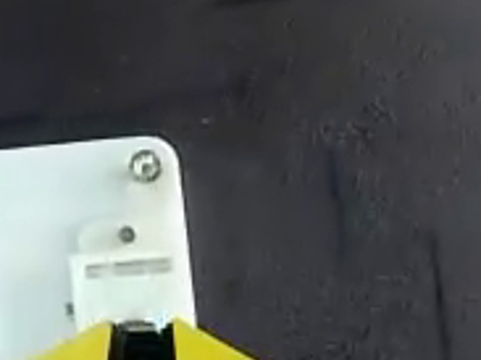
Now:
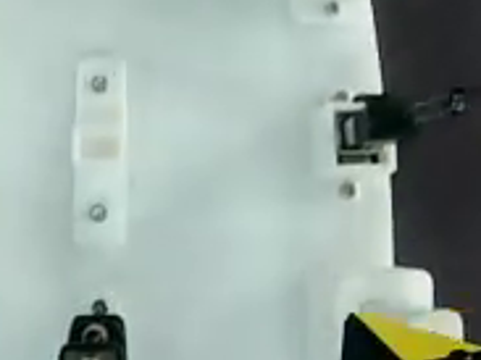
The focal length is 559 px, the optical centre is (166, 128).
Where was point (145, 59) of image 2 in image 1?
out of view
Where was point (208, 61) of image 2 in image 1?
out of view
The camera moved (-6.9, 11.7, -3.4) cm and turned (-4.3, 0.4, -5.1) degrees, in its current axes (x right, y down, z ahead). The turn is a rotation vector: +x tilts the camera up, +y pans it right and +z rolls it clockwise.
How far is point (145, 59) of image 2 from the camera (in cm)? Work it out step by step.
Match in image 1: out of view, so can't triangulate
Estimated depth ≈ 17.8 cm
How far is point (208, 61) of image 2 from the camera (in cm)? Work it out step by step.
Match in image 1: out of view, so can't triangulate
Estimated depth ≈ 17.9 cm
